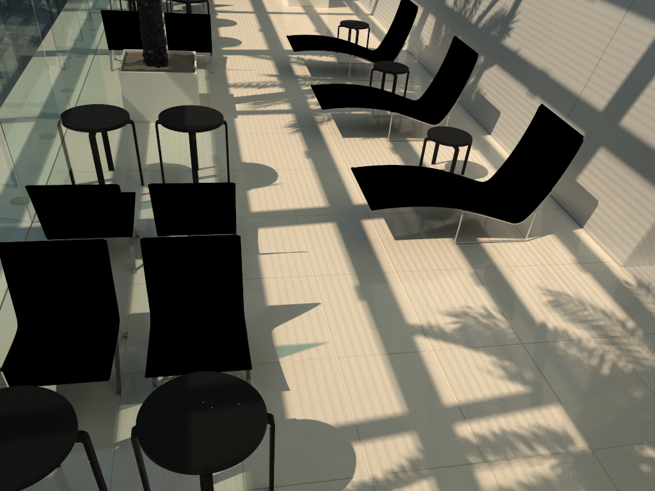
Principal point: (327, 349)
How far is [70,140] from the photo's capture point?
7053 millimetres

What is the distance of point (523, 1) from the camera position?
784 cm

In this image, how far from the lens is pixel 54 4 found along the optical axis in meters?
6.75

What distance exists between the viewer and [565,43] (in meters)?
6.95

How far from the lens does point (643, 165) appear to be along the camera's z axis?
5.69 meters

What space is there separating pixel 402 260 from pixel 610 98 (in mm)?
3101

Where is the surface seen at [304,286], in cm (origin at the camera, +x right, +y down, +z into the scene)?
(-21, -59, 517)

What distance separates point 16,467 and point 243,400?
1128 mm

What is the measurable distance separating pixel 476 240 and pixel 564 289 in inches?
42.4

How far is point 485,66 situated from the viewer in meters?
8.60

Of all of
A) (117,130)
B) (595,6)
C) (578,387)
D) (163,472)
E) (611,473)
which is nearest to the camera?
(163,472)

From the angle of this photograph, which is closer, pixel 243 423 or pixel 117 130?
pixel 243 423

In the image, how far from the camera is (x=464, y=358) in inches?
181

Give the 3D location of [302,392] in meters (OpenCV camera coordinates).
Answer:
(-0.19, 0.33, 4.18)

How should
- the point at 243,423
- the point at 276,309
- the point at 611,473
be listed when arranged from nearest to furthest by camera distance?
the point at 243,423
the point at 611,473
the point at 276,309

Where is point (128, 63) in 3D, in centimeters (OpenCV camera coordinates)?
(-269, -387, 756)

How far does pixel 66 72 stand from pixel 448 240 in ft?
17.8

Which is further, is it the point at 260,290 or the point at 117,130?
the point at 117,130

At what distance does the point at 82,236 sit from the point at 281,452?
2.76m

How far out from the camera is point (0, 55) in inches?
181

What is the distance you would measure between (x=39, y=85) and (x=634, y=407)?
559 cm

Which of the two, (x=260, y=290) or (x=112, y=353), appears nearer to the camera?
(x=112, y=353)

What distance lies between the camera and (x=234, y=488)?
3.53m
